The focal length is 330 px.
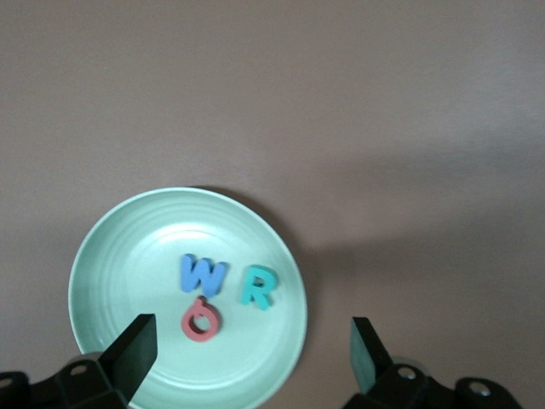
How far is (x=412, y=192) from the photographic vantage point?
0.269m

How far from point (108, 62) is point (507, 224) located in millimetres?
361

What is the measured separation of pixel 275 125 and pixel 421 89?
120mm

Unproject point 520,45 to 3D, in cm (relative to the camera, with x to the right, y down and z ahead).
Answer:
(18.9, -12.5, 25.3)

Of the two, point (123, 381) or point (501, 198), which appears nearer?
point (123, 381)

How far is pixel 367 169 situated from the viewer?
0.271m

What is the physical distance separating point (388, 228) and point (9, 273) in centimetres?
34.9

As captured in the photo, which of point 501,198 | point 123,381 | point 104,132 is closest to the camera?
point 123,381

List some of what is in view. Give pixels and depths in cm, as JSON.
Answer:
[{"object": "red letter", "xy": [201, 319], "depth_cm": 28.9}]

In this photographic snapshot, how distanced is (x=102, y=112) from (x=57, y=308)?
18.7 centimetres

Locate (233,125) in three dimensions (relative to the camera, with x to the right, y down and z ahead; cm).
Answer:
(-3.5, -6.9, 27.8)

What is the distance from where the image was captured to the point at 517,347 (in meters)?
0.272

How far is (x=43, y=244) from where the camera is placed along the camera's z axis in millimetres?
303

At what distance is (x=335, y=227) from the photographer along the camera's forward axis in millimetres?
277

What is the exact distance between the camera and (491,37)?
0.833 ft

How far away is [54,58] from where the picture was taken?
11.30 inches

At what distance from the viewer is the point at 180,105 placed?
28.0 cm
